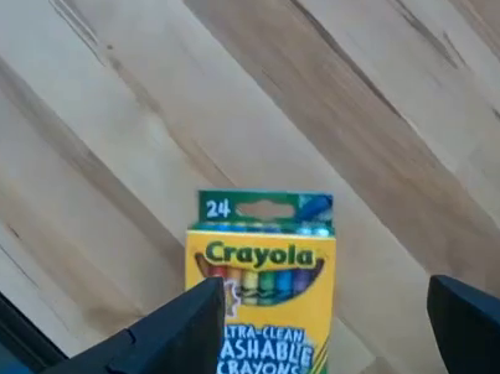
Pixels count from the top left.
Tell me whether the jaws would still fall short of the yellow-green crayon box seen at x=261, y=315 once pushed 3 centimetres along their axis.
yep

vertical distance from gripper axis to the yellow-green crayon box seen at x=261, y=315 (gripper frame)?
5.2 centimetres down

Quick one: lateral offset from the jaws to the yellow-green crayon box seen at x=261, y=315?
2.6 centimetres left

